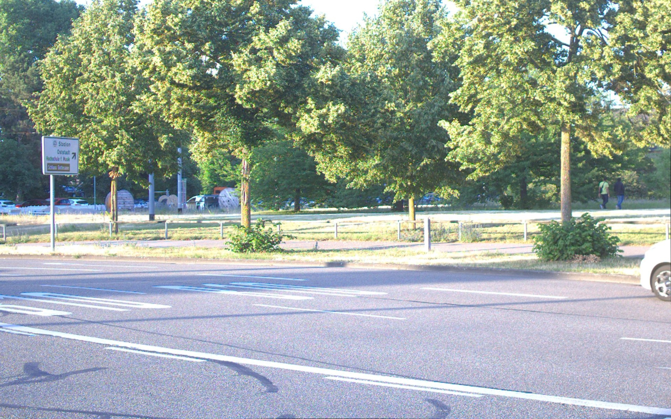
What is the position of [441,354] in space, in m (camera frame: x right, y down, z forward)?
(1.08, 1.47, 11.89)

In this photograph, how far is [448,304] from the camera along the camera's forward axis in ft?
59.2

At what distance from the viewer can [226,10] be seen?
3199 centimetres

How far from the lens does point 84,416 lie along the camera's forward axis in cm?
850

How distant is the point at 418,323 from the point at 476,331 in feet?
3.43

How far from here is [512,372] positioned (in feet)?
35.3

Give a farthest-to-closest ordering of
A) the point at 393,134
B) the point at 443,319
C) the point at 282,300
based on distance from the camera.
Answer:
1. the point at 393,134
2. the point at 282,300
3. the point at 443,319

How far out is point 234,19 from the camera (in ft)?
105

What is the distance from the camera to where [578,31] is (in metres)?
27.8

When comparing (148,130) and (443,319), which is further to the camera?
(148,130)

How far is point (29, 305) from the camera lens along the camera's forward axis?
17177 millimetres

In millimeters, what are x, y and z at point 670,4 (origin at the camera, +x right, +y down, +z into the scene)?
(7020, -4150, 24944)

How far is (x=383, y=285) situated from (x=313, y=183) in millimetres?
56065

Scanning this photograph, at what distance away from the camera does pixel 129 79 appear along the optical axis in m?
43.1

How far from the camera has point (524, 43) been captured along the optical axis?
84.0ft

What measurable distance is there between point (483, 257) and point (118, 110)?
18513mm

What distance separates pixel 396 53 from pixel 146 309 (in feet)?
76.4

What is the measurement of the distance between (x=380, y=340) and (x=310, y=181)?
213 feet

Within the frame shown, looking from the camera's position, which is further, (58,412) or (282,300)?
(282,300)

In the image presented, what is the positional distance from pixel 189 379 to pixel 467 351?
3.35 metres

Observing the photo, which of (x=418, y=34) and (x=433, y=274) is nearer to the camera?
(x=433, y=274)

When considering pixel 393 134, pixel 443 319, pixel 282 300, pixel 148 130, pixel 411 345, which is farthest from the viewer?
pixel 148 130

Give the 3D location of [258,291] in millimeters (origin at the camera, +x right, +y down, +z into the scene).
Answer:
(-1284, 1457, 20491)
